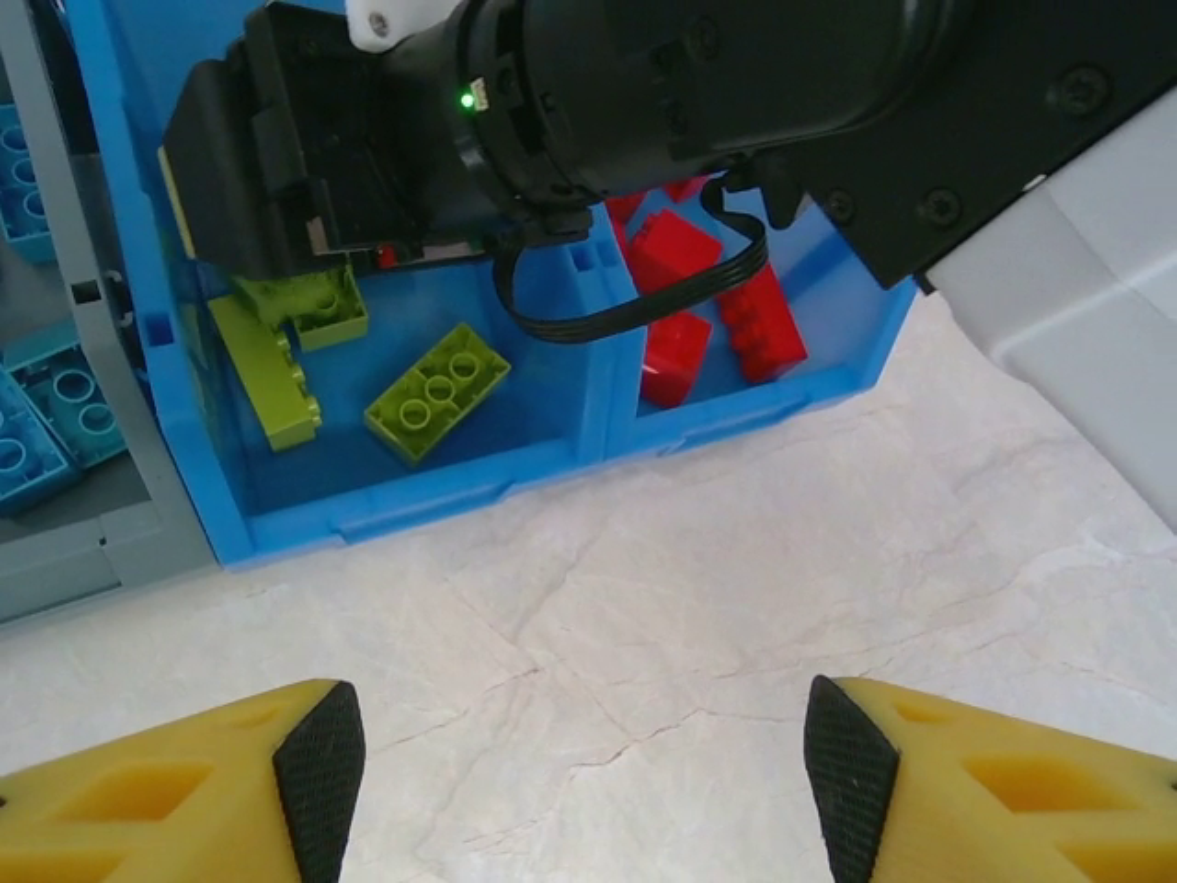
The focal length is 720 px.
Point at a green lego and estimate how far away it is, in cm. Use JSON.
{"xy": [455, 376], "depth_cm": 33.0}
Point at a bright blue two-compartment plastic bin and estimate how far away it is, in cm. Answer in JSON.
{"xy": [565, 414], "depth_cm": 29.6}
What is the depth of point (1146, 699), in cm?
42.4
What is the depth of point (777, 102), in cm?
11.1
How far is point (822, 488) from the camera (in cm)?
40.0
